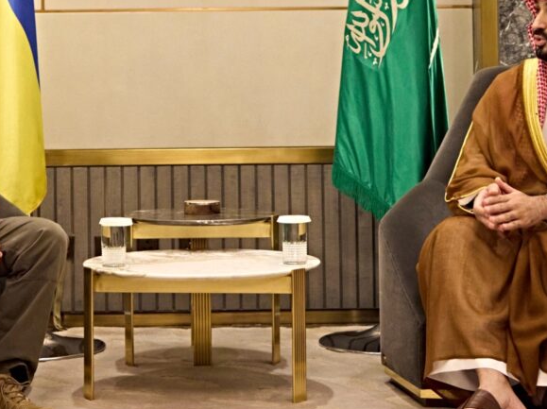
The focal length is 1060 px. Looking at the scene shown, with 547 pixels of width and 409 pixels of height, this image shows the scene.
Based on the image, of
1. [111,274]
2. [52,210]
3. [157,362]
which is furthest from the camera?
[52,210]

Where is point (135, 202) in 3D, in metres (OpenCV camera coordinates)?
(-0.58, -0.01, 4.47)

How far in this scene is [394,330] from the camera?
3189 millimetres

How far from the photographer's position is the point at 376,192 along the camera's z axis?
399cm

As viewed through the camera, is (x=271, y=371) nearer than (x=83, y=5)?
Yes

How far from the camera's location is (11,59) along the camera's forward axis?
3.97 m

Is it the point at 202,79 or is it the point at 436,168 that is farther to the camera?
the point at 202,79

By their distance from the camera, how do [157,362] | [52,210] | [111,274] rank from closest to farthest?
[111,274], [157,362], [52,210]

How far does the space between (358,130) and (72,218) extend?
129cm

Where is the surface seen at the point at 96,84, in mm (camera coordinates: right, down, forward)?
(-762, -518, 4558)

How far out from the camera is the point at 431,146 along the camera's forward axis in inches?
155

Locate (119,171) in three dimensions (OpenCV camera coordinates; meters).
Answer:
(-0.65, -0.14, 4.49)

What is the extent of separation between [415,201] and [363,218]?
3.91 ft

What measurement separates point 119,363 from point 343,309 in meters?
1.14

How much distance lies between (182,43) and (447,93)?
1.16 metres

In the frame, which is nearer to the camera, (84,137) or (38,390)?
(38,390)

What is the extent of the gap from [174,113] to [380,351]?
1.49 metres

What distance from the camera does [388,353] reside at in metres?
3.29

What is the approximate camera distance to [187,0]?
14.9 ft

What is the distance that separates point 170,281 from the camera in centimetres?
297

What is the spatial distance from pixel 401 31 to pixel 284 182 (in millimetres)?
872

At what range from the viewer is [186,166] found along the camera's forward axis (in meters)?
4.49

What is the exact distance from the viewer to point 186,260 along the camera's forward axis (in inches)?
130
